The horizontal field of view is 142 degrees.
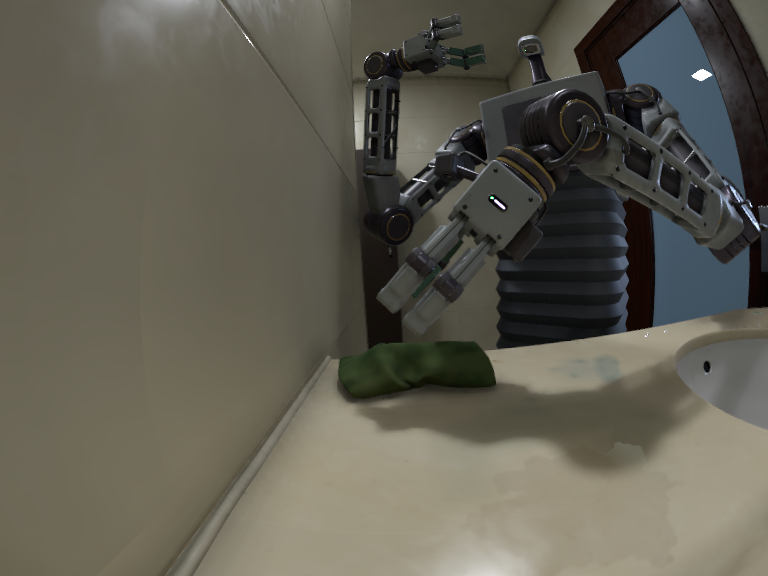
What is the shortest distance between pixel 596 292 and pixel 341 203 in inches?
20.61

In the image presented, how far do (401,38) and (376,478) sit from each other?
226.1cm

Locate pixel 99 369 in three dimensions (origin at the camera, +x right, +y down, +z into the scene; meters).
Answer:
(-0.095, 0.027, 0.071)

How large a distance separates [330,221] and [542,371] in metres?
0.360

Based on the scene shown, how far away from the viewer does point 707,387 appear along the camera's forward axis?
0.861 feet

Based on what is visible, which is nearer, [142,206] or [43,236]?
[43,236]

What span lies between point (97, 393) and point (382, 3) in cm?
200.7

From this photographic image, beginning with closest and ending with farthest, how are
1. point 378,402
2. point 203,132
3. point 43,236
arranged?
1. point 43,236
2. point 203,132
3. point 378,402

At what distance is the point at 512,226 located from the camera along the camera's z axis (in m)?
0.237

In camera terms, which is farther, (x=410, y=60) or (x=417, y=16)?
(x=417, y=16)

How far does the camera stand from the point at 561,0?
0.991 meters

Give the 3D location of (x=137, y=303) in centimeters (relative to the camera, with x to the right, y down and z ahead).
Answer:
(-9.5, 0.6, 9.4)

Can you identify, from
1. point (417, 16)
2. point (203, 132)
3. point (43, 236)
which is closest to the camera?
point (43, 236)

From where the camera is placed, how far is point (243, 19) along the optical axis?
0.500 feet

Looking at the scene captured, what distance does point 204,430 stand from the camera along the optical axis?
12.6cm

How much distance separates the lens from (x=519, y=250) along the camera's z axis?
0.260 metres

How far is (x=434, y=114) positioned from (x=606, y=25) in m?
1.487

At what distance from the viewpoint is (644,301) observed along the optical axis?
0.977m

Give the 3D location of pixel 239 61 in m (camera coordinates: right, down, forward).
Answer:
(-0.101, -0.159, 0.161)

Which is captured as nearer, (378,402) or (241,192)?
(241,192)

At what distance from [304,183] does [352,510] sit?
316 millimetres

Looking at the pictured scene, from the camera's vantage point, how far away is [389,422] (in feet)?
0.749

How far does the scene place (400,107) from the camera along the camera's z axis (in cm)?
212.3
